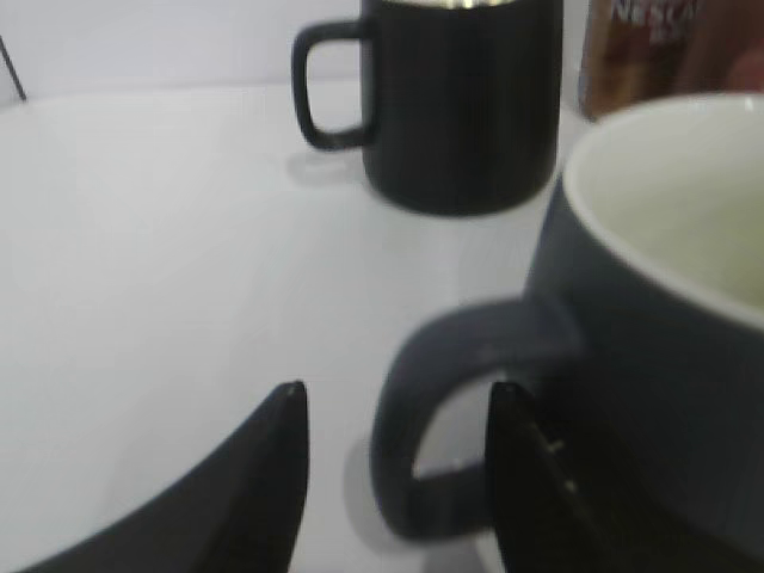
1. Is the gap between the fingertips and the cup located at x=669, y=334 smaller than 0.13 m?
Yes
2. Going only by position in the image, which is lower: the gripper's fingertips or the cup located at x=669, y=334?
The gripper's fingertips
